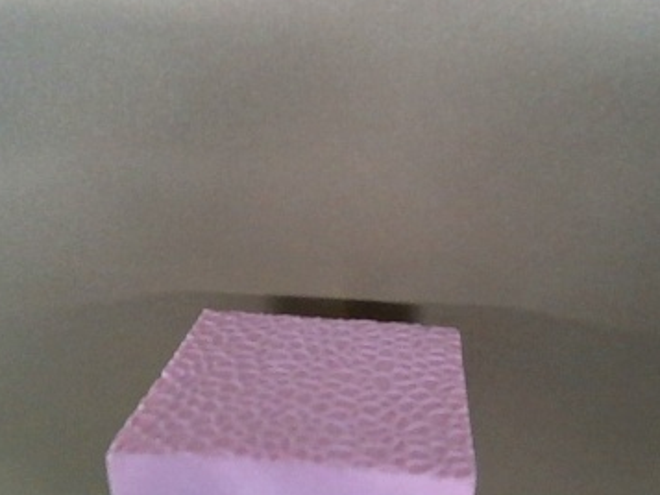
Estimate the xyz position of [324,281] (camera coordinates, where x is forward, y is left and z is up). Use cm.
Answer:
(18.1, 0.1, -0.9)

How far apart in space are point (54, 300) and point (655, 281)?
154mm

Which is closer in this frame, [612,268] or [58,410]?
[612,268]

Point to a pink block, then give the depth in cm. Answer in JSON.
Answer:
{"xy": [294, 492], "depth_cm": 11.5}

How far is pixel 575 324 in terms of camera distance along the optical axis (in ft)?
0.589

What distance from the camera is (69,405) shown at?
203 millimetres

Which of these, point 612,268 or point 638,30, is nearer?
point 638,30

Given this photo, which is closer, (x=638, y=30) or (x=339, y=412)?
(x=339, y=412)

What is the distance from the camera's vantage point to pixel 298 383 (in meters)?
0.136

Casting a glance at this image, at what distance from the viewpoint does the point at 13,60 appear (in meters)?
0.166

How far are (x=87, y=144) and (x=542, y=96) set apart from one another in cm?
10.6

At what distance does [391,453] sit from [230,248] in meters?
0.080

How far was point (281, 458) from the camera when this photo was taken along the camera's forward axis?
114 millimetres

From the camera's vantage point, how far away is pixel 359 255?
178 mm

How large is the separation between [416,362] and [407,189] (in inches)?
1.77

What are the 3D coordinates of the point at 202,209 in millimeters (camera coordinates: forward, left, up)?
(176, 31, 9)

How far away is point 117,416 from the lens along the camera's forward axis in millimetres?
203

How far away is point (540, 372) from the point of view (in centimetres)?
18.6
